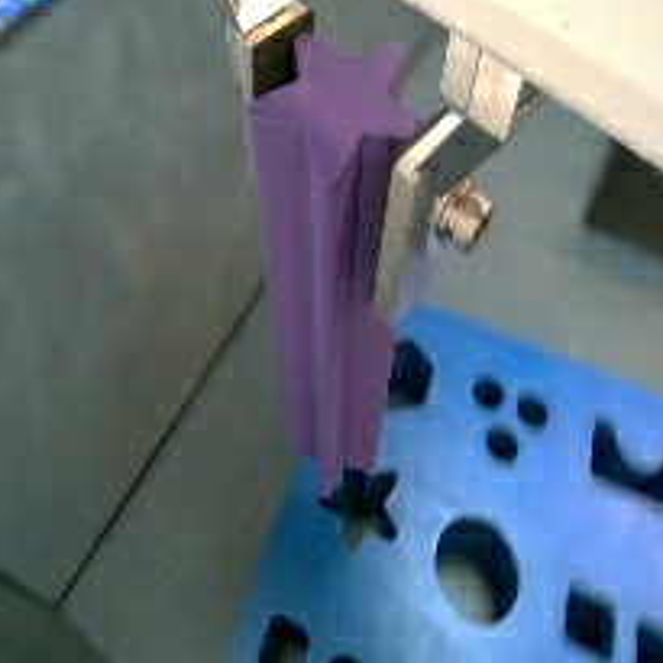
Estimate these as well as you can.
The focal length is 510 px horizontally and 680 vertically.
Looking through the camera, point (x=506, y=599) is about 28.7 cm away.
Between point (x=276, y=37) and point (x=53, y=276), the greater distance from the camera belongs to point (x=53, y=276).
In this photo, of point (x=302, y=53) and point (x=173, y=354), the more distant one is point (x=173, y=354).
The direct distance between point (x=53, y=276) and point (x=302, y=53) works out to 24.8 cm.
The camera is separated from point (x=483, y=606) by 30.4 cm.
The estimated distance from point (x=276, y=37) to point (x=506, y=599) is 25.6 cm.
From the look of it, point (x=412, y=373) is 35.5 cm from the camera.
